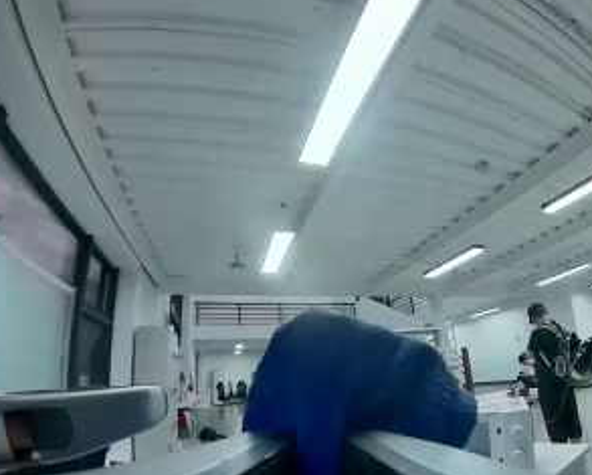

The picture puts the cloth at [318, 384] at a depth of 0.3 feet.
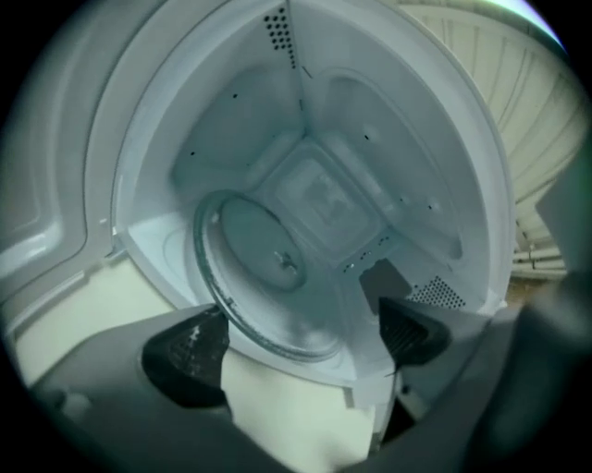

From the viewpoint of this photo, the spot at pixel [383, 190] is 0.7 feet away.
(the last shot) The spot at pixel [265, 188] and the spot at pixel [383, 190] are 0.8 feet apart.
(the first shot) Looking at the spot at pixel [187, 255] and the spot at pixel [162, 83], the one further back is the spot at pixel [187, 255].
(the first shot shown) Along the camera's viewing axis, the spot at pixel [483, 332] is 14.7 feet out.
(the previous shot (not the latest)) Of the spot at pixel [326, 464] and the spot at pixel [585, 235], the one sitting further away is the spot at pixel [585, 235].
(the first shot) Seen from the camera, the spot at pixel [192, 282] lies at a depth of 14.9 feet.
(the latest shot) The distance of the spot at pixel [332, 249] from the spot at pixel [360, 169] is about 0.6 feet.
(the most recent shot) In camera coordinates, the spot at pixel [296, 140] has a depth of 0.8 feet.
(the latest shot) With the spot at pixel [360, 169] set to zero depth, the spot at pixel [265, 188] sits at 0.3 feet.
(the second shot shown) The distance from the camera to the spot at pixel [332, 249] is 1.0 feet.
